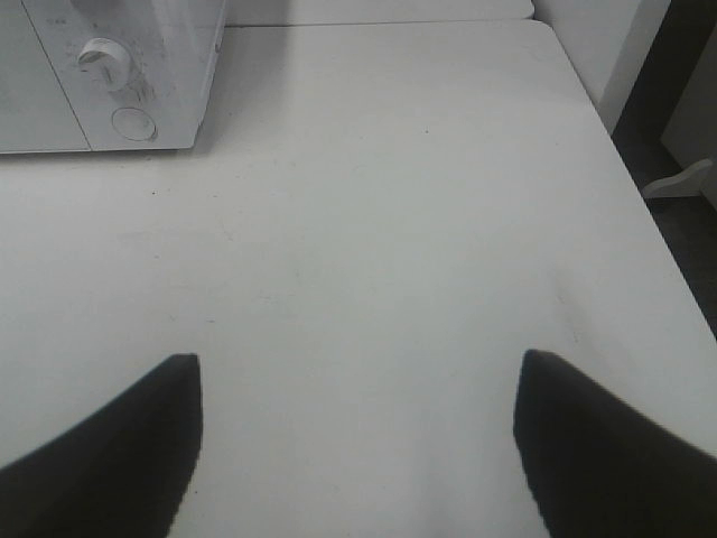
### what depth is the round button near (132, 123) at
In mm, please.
About 492 mm

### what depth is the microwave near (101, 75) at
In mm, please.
About 434 mm

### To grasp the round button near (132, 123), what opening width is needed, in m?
About 0.035 m

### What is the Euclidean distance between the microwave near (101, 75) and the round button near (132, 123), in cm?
About 6.2 cm

